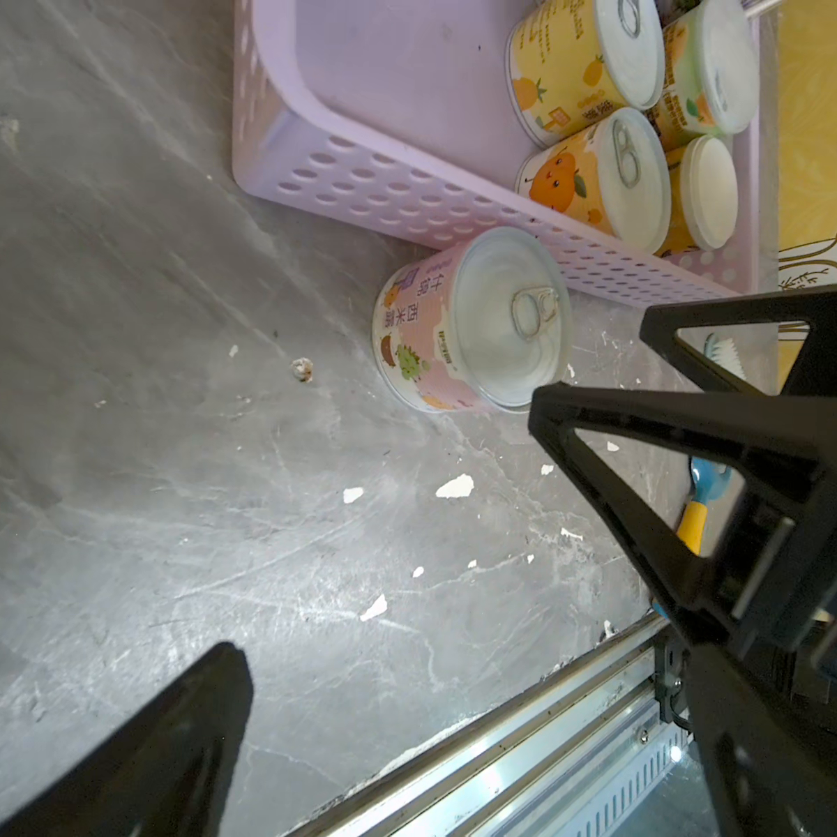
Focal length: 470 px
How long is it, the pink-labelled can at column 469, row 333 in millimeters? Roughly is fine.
94
